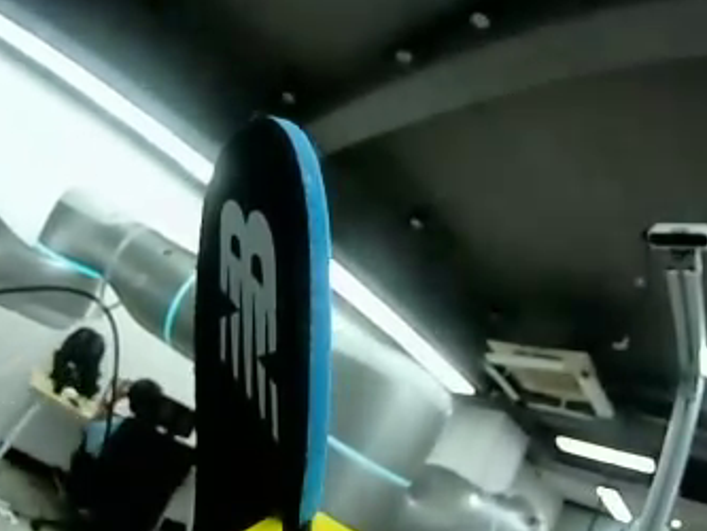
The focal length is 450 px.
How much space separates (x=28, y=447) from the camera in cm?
231.4

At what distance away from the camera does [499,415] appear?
459.3 cm

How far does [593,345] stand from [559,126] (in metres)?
2.17

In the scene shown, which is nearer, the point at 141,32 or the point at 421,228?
the point at 141,32

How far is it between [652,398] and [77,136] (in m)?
5.29

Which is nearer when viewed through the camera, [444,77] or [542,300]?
[444,77]

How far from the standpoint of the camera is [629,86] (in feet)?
6.13

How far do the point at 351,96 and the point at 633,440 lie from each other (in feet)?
13.66

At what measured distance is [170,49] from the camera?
2.82 meters

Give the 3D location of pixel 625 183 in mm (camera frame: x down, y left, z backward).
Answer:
(-571, -1670, -2377)

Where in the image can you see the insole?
[260,313]

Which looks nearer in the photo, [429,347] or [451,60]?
[451,60]

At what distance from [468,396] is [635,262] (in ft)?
8.45

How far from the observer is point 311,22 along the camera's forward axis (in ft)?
8.22

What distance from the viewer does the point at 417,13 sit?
2.16 m

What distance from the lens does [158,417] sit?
1837 millimetres

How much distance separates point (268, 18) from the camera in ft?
8.46

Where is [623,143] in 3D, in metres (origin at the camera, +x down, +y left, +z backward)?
(-0.759, -1.539, -2.174)
